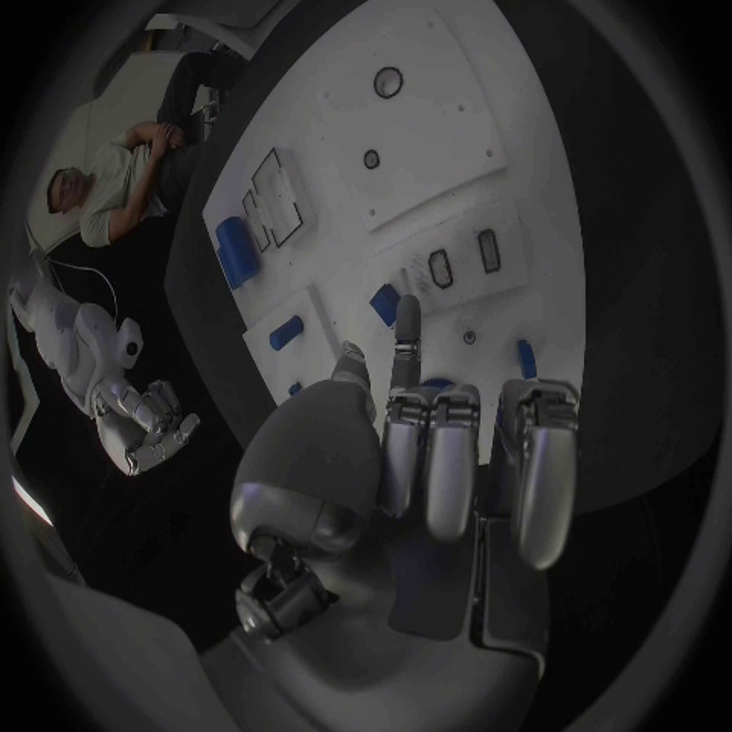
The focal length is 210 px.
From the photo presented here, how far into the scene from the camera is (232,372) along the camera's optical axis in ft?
1.176

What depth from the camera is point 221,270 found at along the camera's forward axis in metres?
0.254

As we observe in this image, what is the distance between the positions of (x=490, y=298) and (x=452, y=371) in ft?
0.203

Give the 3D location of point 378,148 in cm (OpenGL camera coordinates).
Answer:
(0.7, 12.6, -11.9)

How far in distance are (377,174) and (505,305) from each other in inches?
4.89

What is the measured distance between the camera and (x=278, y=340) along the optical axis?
182 mm

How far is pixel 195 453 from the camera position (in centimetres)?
73.8

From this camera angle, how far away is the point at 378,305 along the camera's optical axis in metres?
0.146

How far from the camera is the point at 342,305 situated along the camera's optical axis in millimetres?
196

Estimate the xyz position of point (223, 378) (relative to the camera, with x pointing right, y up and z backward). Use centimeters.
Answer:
(-32.1, -2.3, -39.0)

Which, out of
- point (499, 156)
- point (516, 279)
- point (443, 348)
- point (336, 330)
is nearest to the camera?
point (499, 156)

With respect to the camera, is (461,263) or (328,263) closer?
(461,263)

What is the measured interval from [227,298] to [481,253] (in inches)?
13.15

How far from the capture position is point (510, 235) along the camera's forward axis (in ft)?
0.363

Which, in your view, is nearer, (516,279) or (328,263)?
(516,279)

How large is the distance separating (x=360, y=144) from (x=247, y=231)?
15.5cm

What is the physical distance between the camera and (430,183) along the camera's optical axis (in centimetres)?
11.8

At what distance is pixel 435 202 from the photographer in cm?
12.9

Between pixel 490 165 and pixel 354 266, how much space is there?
0.408 feet

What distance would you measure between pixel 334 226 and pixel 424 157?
88 mm

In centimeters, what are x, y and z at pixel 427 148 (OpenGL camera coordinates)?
(3.9, 11.8, -10.8)

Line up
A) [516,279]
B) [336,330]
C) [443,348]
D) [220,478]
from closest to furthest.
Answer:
[516,279], [443,348], [336,330], [220,478]

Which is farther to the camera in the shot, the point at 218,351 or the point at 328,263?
the point at 218,351
